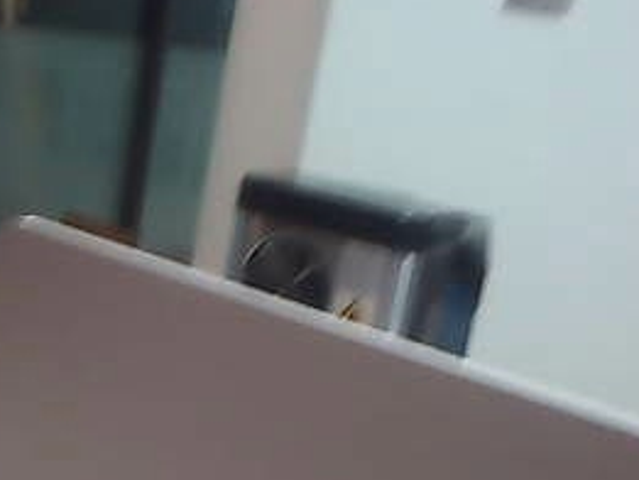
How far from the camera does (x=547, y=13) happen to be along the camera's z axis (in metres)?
2.427

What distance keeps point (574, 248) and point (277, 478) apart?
1705 mm

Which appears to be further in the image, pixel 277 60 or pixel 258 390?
pixel 277 60

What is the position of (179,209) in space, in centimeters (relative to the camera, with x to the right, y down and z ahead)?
(-63.9, -14.3, 509.5)

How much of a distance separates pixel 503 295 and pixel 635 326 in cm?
27.6

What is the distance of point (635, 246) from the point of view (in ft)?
8.053

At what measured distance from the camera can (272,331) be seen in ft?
2.893

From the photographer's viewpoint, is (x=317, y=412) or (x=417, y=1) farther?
(x=417, y=1)

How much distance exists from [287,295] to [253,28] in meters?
1.724

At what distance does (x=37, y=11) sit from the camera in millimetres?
4363

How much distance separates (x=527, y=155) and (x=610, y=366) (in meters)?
0.486

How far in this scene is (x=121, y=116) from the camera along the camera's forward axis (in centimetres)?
481.5

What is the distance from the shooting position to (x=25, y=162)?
445.5cm

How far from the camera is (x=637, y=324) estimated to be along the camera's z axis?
2470 mm

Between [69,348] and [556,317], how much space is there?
1.677 meters

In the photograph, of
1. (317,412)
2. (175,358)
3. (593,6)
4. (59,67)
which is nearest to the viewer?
(317,412)

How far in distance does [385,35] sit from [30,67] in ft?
7.483

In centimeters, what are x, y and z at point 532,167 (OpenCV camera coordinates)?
(45.0, -15.2, 248.4)

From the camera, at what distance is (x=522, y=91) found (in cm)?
246.7

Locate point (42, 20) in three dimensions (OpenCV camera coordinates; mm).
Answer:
(-1097, -875, 4381)

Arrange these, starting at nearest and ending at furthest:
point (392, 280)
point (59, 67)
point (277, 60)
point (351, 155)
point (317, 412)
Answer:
point (317, 412) → point (392, 280) → point (351, 155) → point (277, 60) → point (59, 67)

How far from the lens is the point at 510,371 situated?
2.546 meters

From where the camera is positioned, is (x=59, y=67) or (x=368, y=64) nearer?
(x=368, y=64)
